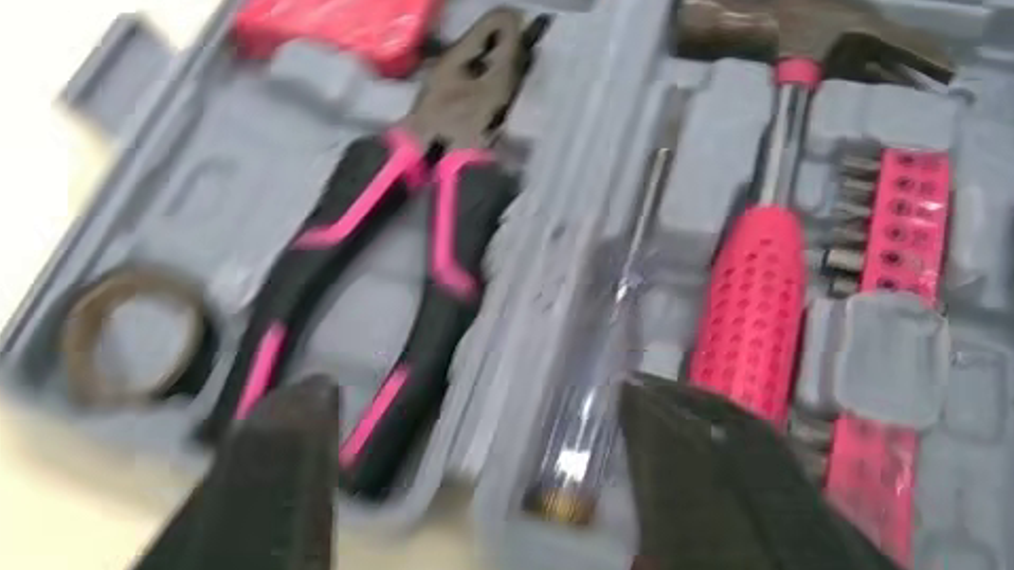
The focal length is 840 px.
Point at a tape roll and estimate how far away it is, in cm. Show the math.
Pixel: (136, 285)
Edge pixels: (59, 342), (213, 328)
Apparent size = sqrt((213 - 59)^2 + (342 - 328)^2) = 155 px
Actual size ≈ 4.1 cm
Distance = focal length * actual size / apparent size = 840 * 4.1 / 155 = 22.2 cm
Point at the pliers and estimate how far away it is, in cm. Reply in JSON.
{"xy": [437, 149], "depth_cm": 23.2}
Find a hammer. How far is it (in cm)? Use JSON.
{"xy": [813, 37], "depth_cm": 23.0}
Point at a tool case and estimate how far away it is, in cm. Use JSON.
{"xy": [229, 143], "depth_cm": 24.7}
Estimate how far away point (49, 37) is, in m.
0.294
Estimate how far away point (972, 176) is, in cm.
21.0
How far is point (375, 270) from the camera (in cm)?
21.8
